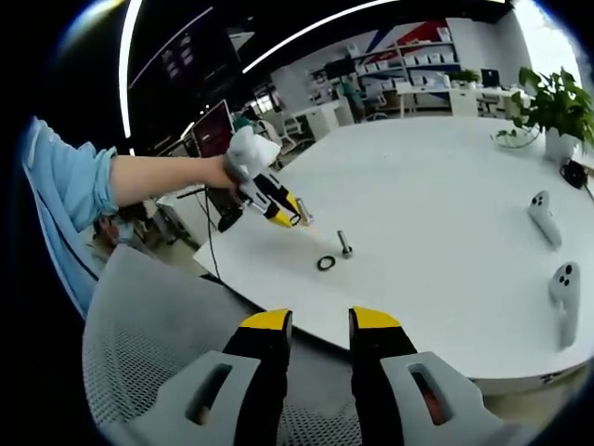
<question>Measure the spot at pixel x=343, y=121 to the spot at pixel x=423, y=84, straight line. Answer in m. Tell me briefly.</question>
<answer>2.47 m or so.</answer>
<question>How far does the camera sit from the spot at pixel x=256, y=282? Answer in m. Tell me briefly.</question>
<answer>Roughly 0.39 m from the viewpoint.</answer>
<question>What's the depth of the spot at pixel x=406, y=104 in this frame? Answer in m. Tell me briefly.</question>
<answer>It's about 3.74 m away.</answer>
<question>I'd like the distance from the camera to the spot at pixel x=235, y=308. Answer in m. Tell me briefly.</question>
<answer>I'd say 0.34 m.</answer>
